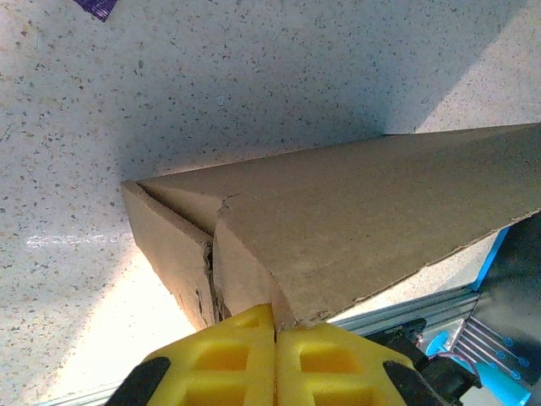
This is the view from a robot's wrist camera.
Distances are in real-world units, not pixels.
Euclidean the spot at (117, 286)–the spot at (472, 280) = 712 millimetres
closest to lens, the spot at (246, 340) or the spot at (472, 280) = The spot at (246, 340)
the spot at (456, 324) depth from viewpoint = 759 millimetres
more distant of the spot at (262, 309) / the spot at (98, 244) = The spot at (98, 244)
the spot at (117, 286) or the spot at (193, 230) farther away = The spot at (117, 286)
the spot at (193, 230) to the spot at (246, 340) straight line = 79 millimetres
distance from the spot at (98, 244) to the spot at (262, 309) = 220 millimetres
